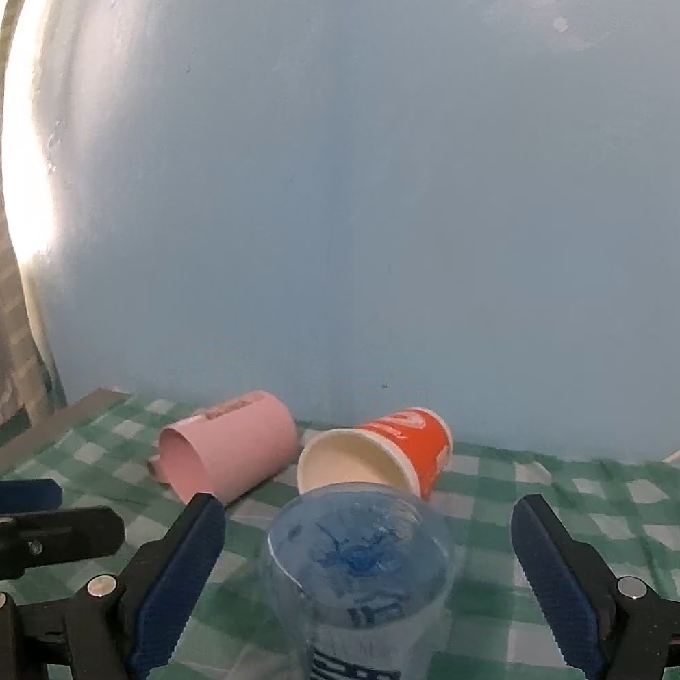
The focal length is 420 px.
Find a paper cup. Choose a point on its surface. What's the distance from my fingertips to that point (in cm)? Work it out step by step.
Where the fingertips would meet: pixel (376, 506), depth ~ 12.9 cm
Paper cup: pixel (229, 447), depth ~ 28.7 cm
Ahead = object depth - fingertip depth = 28.7 - 12.9 = 15.8 cm
Right of the fingertips ~ -10.4 cm
Down from the fingertips ~ 0.4 cm
Total distance = sqrt(ahead**2 + right**2 + down**2) = sqrt(15.8**2 + (-10.4)**2 + 0.4**2) = 18.9 cm
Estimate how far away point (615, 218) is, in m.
0.291
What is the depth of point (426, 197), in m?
0.329
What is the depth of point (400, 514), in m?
0.151
